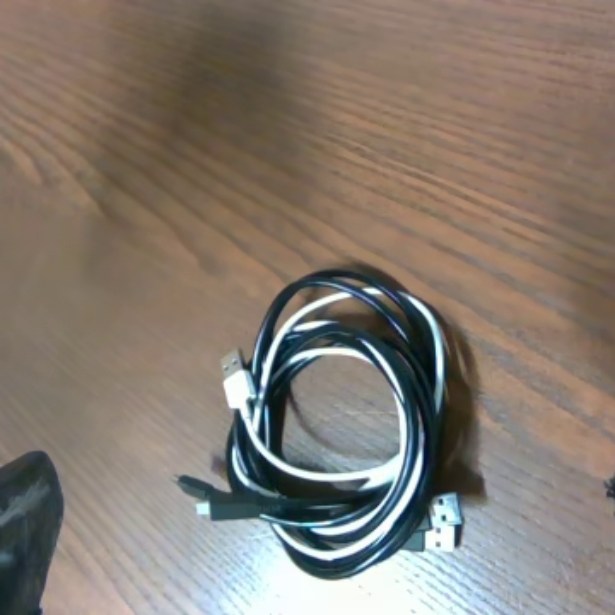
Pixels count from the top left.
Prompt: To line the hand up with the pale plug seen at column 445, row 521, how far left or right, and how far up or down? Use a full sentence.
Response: Relative to where the gripper currently aims, the pale plug seen at column 445, row 521 lies 0.047 metres right and 0.096 metres down.

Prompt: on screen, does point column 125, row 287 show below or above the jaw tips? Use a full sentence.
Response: In the photo, point column 125, row 287 is above the jaw tips.

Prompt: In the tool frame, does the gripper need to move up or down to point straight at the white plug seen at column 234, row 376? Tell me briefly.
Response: You'd move down.

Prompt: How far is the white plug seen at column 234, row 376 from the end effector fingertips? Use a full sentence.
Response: The distance separating the white plug seen at column 234, row 376 from the fingertips is 0.170 metres.

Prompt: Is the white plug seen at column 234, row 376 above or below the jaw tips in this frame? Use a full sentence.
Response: The white plug seen at column 234, row 376 appears above the jaw tips in the frame.

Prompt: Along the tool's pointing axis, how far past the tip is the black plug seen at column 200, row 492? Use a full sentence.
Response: The gripper's remaining advance to be level with the black plug seen at column 200, row 492 is 0.121 metres.

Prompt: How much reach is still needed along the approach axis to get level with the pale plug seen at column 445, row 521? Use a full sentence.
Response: Depth-wise, along the approach, the pale plug seen at column 445, row 521 lies in front of the fingers by 0.090 metres.

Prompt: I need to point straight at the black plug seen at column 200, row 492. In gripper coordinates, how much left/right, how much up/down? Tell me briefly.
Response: You'd move 0.056 metres left and 0.111 metres down.

